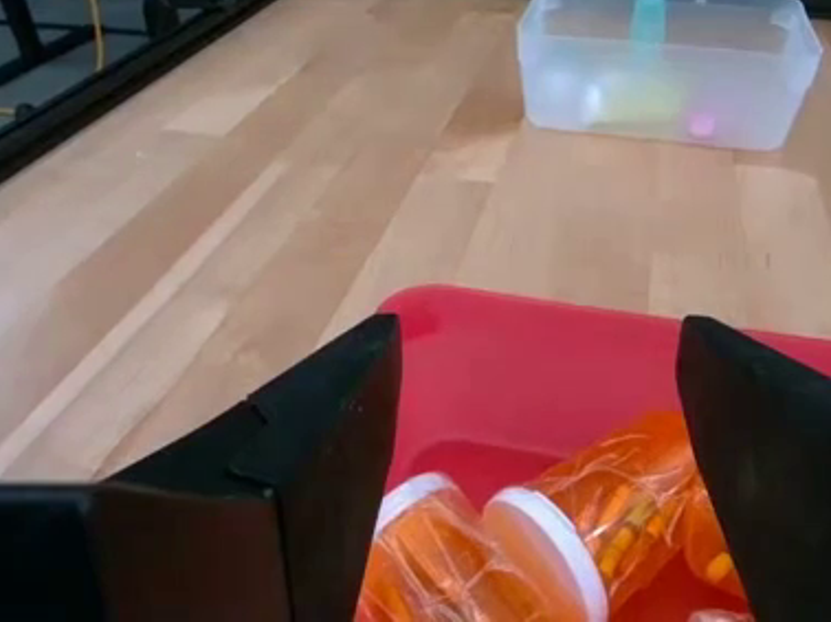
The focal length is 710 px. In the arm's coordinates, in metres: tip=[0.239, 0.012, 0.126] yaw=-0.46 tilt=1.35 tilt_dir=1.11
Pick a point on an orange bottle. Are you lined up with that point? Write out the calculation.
Orange bottle: pixel (438, 576)
Going straight down, the gripper lands: below the image
Error right in the image ≈ -0.017 m
Error up in the image ≈ 0.023 m
Image right, in the arm's axes = (cos(yaw), sin(yaw)) = (cos(-0.46), sin(-0.46)) = (0.896, -0.444)
Image up, in the arm's axes = (-sin(yaw), cos(yaw)) = (0.444, 0.896)
Move = error right × image right + error up × image up = -0.017 × (0.896, -0.444) + 0.023 × (0.444, 0.896) = (-0.005, 0.028) m
Target = tip + move = (0.239, 0.012) + (-0.005, 0.028) = (0.234, 0.040) m
Distance to move = √((-0.005)² + 0.028²) = 0.028 m
Lined up (within 0.02 m)? 0.028 ≥ 0.02, so no
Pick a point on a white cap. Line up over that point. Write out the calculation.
White cap: pixel (530, 526)
Going straight down, the gripper lands: below the image
Error right in the image ≈ 0.007 m
Error up in the image ≈ 0.034 m
Image right, in the arm's axes = (cos(yaw), sin(yaw)) = (cos(-0.46), sin(-0.46)) = (0.896, -0.444)
Image up, in the arm's axes = (-sin(yaw), cos(yaw)) = (0.444, 0.896)
Move = error right × image right + error up × image up = 0.007 × (0.896, -0.444) + 0.034 × (0.444, 0.896) = (0.021, 0.027) m
Target = tip + move = (0.239, 0.012) + (0.021, 0.027) = (0.260, 0.039) m
Distance to move = √(0.021² + 0.027²) = 0.034 m
Lined up to begin with (within 0.02 m)? 0.034 ≥ 0.02, so no
